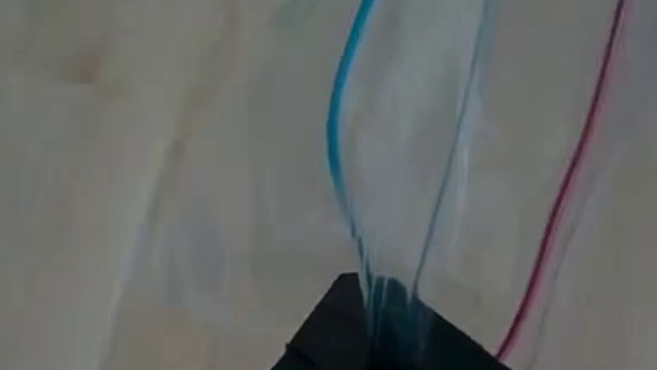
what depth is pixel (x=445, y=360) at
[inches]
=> About 2.7 inches.
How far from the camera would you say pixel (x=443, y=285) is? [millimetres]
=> About 240 millimetres.
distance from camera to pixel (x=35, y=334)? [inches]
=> About 9.1 inches.
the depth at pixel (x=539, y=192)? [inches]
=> About 9.8 inches.
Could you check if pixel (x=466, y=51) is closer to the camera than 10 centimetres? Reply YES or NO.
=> NO.
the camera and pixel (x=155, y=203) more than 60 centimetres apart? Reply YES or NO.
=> NO.
